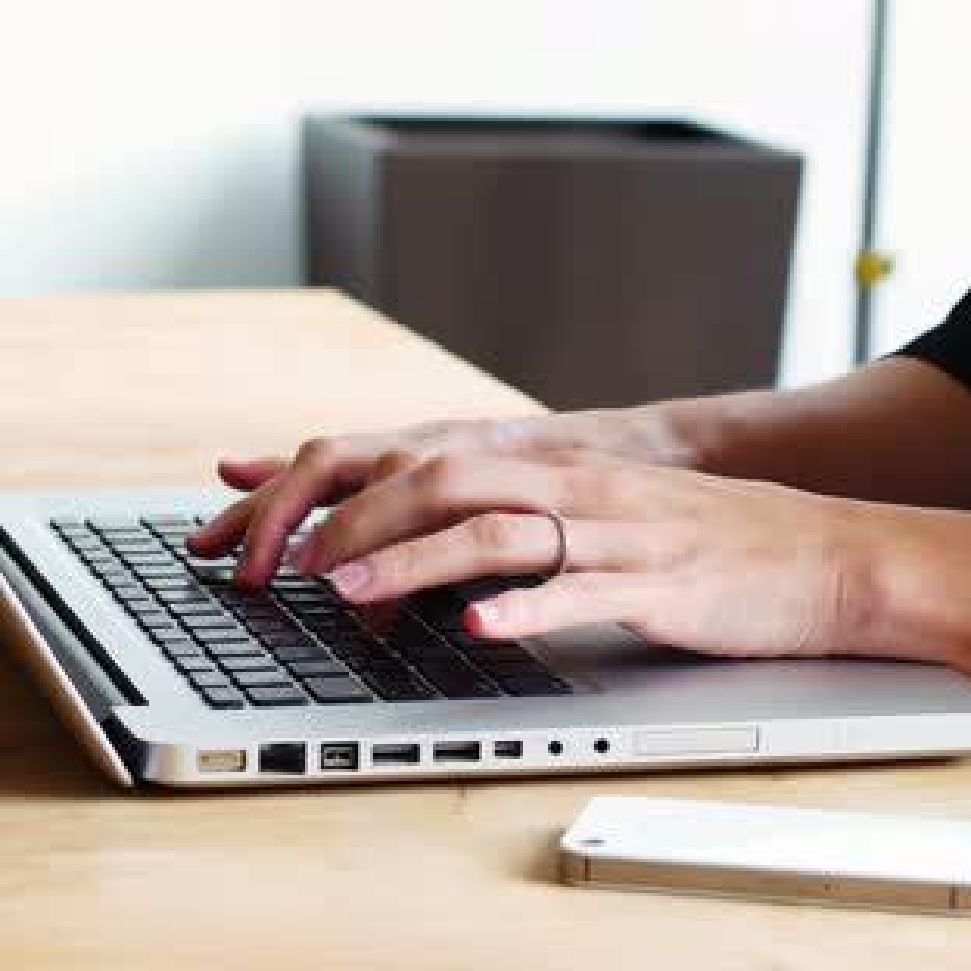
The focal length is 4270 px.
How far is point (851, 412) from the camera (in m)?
1.50
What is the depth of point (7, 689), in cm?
122.1
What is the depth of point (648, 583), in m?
1.20
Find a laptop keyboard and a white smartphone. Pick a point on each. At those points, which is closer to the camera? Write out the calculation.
Laptop keyboard: pixel (297, 630), depth: about 122.7 cm
White smartphone: pixel (795, 854), depth: about 107.0 cm
Comparison: 107.0 < 122.7
Closer: white smartphone
